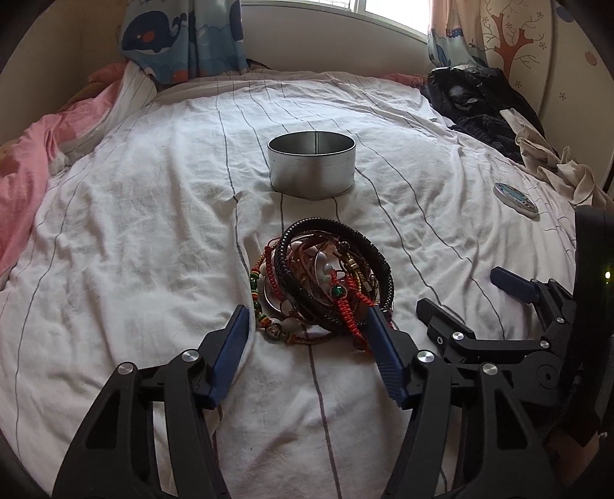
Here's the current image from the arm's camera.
What's the depth to the white striped bedsheet at pixel (134, 238)? Roughly is fine. 7 inches
Ranking the point at (378, 411) and the point at (349, 82) by distance from the camera, which comes out farther? the point at (349, 82)
What's the distance to the point at (499, 258) from the camera position? Roughly is fine. 7 inches
distance from the white striped bedsheet at pixel (134, 238) to the point at (238, 374)? Roughly is fine. 6 inches
